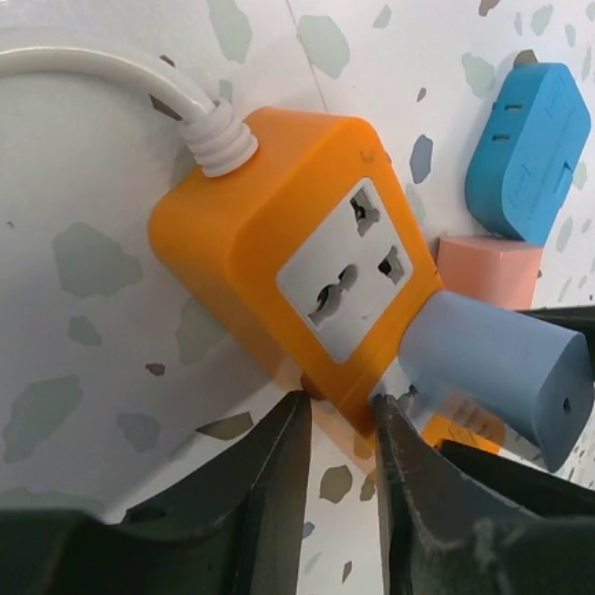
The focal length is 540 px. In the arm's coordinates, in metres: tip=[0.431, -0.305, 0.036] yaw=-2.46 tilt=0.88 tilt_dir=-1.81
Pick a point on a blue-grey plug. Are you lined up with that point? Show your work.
Blue-grey plug: pixel (499, 370)
Going straight down, the gripper lands at: (340, 400)
Gap right in the image ≈ 0.018 m
Gap up in the image ≈ 0.016 m
Image right, in the arm's axes = (cos(yaw), sin(yaw)) = (cos(-2.46), sin(-2.46)) = (-0.777, -0.630)
Image up, in the arm's axes = (-sin(yaw), cos(yaw)) = (0.630, -0.777)
Move = gap right * image right + gap up * image up = 0.018 * (-0.777, -0.630) + 0.016 * (0.630, -0.777) = (-0.004, -0.024) m
Target = tip + move = (0.431, -0.305) + (-0.004, -0.024) = (0.427, -0.329) m
Distance to move = sqrt((-0.004)^2 + (-0.024)^2) = 0.024 m
Lined up (within 0.02 m)? 0.024 >= 0.02, so no
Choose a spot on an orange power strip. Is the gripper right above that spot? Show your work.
Orange power strip: pixel (217, 239)
Going straight down, the gripper lands at: (340, 400)
Gap right in the image ≈ -0.037 m
Gap up in the image ≈ 0.052 m
Image right, in the arm's axes = (cos(yaw), sin(yaw)) = (cos(-2.46), sin(-2.46)) = (-0.777, -0.630)
Image up, in the arm's axes = (-sin(yaw), cos(yaw)) = (0.630, -0.777)
Move = gap right * image right + gap up * image up = -0.037 * (-0.777, -0.630) + 0.052 * (0.630, -0.777) = (0.062, -0.017) m
Target = tip + move = (0.431, -0.305) + (0.062, -0.017) = (0.493, -0.322) m
Distance to move = sqrt(0.062^2 + (-0.017)^2) = 0.064 m
Lined up (within 0.02 m)? 0.064 >= 0.02, so no
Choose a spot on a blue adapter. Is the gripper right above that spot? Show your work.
Blue adapter: pixel (526, 150)
Going straight down, the gripper lands at: (340, 400)
Gap right in the image ≈ 0.101 m
Gap up in the image ≈ 0.062 m
Image right, in the arm's axes = (cos(yaw), sin(yaw)) = (cos(-2.46), sin(-2.46)) = (-0.777, -0.630)
Image up, in the arm's axes = (-sin(yaw), cos(yaw)) = (0.630, -0.777)
Move = gap right * image right + gap up * image up = 0.101 * (-0.777, -0.630) + 0.062 * (0.630, -0.777) = (-0.039, -0.112) m
Target = tip + move = (0.431, -0.305) + (-0.039, -0.112) = (0.392, -0.417) m
Distance to move = sqrt((-0.039)^2 + (-0.112)^2) = 0.119 m
Lined up (within 0.02 m)? 0.119 >= 0.02, so no
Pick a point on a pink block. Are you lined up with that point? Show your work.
Pink block: pixel (494, 270)
Going straight down, the gripper lands at: (340, 400)
Gap right in the image ≈ 0.070 m
Gap up in the image ≈ 0.024 m
Image right, in the arm's axes = (cos(yaw), sin(yaw)) = (cos(-2.46), sin(-2.46)) = (-0.777, -0.630)
Image up, in the arm's axes = (-sin(yaw), cos(yaw)) = (0.630, -0.777)
Move = gap right * image right + gap up * image up = 0.070 * (-0.777, -0.630) + 0.024 * (0.630, -0.777) = (-0.039, -0.063) m
Target = tip + move = (0.431, -0.305) + (-0.039, -0.063) = (0.392, -0.368) m
Distance to move = sqrt((-0.039)^2 + (-0.063)^2) = 0.074 m
Lined up (within 0.02 m)? 0.074 >= 0.02, so no
